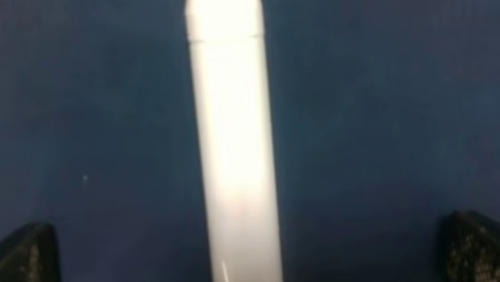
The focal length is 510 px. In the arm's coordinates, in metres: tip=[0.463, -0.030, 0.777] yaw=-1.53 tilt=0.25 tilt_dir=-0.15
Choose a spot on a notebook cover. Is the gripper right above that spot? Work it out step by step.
Notebook cover: pixel (374, 76)
Spot straight below the gripper: (243, 237)
Error right in the picture ≈ 0.032 m
Error up in the picture ≈ 0.038 m
Picture right, in the arm's axes = (cos(yaw), sin(yaw)) = (cos(-1.53), sin(-1.53)) = (0.041, -0.999)
Picture up, in the arm's axes = (-sin(yaw), cos(yaw)) = (0.999, 0.041)
Move = error right × picture right + error up × picture up = 0.032 × (0.041, -0.999) + 0.038 × (0.999, 0.041) = (0.039, -0.030) m
Goal = tip + move = (0.463, -0.030) + (0.039, -0.030) = (0.502, -0.060) m
Length of the move = √(0.039² + (-0.030)²) = 0.049 m
Lined up (within 0.02 m)? 0.049 ≥ 0.02, so no
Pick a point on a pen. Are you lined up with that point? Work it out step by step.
Pen: pixel (227, 118)
Spot straight below the gripper: (243, 237)
Error right in the picture ≈ -0.004 m
Error up in the picture ≈ 0.029 m
Picture right, in the arm's axes = (cos(yaw), sin(yaw)) = (cos(-1.53), sin(-1.53)) = (0.041, -0.999)
Picture up, in the arm's axes = (-sin(yaw), cos(yaw)) = (0.999, 0.041)
Move = error right × picture right + error up × picture up = -0.004 × (0.041, -0.999) + 0.029 × (0.999, 0.041) = (0.029, 0.005) m
Goal = tip + move = (0.463, -0.030) + (0.029, 0.005) = (0.492, -0.025) m
Length of the move = √(0.029² + 0.005²) = 0.029 m
Lined up (within 0.02 m)? 0.029 ≥ 0.02, so no
